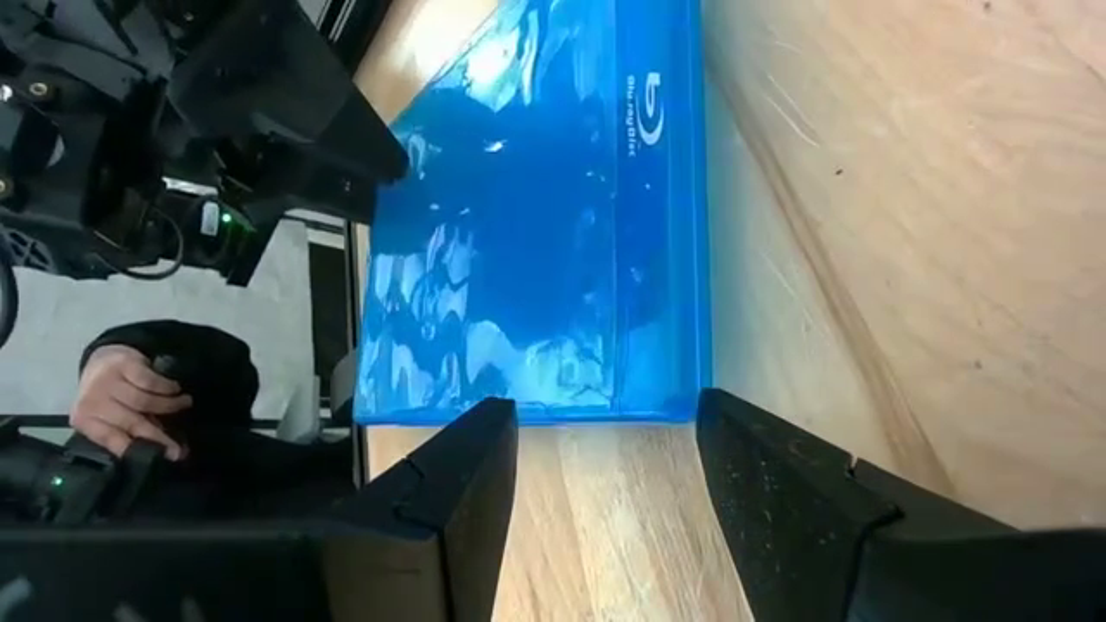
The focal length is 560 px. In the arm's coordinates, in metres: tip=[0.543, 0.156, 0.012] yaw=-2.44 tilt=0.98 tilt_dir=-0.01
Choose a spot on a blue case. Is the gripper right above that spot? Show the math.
Blue case: pixel (540, 296)
Where the gripper would land: (667, 413)
Offset right in the image ≈ -0.043 m
Offset up in the image ≈ 0.033 m
Image right, in the arm's axes = (cos(yaw), sin(yaw)) = (cos(-2.44), sin(-2.44)) = (-0.764, -0.645)
Image up, in the arm's axes = (-sin(yaw), cos(yaw)) = (0.645, -0.764)
Move = offset right · image right + offset up · image up = -0.043 · (-0.764, -0.645) + 0.033 · (0.645, -0.764) = (0.054, 0.003) m
New position = tip + move = (0.543, 0.156) + (0.054, 0.003) = (0.597, 0.159) m
Distance to move = √(0.054² + 0.003²) = 0.054 m
Lined up (within 0.02 m)? 0.054 ≥ 0.02, so no
